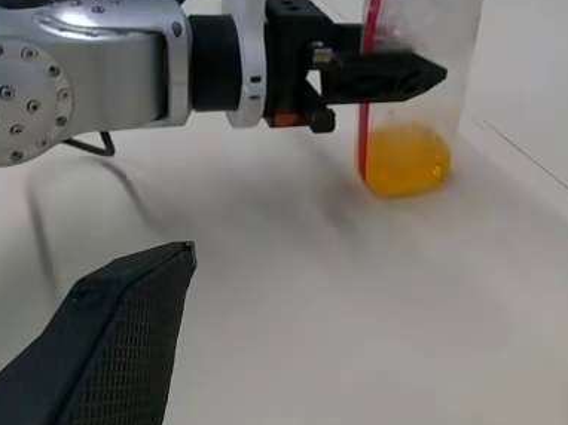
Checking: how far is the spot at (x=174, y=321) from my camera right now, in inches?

4 in

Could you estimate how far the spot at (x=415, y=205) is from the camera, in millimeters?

352 mm

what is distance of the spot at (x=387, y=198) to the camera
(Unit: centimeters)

36 cm

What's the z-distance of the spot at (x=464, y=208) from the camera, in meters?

0.35 m

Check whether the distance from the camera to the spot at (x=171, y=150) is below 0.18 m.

no

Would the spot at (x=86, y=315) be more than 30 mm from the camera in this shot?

yes

